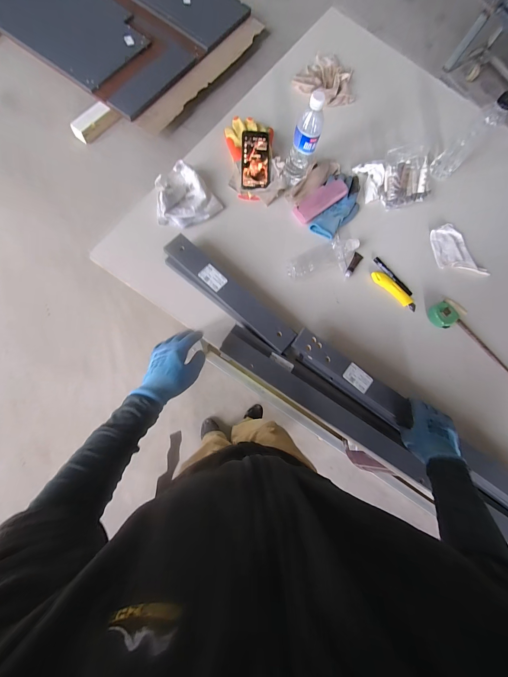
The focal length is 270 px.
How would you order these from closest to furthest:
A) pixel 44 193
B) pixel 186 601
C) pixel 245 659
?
1. pixel 245 659
2. pixel 186 601
3. pixel 44 193

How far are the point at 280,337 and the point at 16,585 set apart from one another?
21.19 inches

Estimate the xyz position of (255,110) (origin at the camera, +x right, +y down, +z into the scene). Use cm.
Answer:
(0.3, -68.8, 83.9)

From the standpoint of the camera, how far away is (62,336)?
4.601ft

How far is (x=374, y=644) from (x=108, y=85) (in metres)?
2.450

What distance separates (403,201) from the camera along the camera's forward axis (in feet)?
2.692

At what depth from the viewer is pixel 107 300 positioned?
1444 mm

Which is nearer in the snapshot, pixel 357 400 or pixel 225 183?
pixel 357 400

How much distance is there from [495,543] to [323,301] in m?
0.548

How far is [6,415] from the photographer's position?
1.302 metres

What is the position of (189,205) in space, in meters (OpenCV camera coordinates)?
(-0.172, -0.351, 0.733)

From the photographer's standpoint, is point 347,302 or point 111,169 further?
point 111,169

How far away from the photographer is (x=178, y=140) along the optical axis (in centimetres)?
166.3

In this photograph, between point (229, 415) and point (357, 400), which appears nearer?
point (357, 400)

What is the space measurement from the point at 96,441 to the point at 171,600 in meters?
0.264

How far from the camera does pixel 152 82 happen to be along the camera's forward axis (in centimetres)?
169.1

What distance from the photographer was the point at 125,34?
179.5 centimetres

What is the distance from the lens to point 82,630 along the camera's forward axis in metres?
0.161

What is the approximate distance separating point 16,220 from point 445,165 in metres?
2.023

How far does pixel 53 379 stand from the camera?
1.372m

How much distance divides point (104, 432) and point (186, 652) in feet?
0.986

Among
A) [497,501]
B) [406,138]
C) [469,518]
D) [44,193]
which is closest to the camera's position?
[469,518]

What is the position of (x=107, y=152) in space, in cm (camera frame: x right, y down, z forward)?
(-86.9, -109.8, 163.7)
